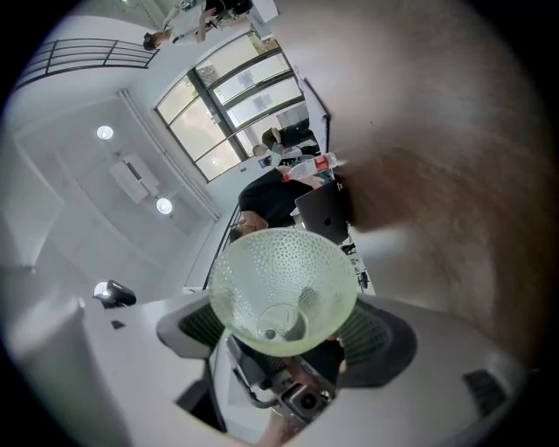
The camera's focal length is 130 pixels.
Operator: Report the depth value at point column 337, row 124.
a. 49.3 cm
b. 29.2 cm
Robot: b. 29.2 cm
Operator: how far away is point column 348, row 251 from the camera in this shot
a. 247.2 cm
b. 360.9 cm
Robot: b. 360.9 cm
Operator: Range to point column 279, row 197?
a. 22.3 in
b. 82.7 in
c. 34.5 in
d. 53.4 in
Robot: c. 34.5 in
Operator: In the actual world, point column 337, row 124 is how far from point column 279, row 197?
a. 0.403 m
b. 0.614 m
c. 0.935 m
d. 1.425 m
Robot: b. 0.614 m
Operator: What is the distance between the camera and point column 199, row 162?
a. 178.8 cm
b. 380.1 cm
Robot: b. 380.1 cm
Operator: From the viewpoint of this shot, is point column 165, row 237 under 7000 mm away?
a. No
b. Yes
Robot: b. Yes
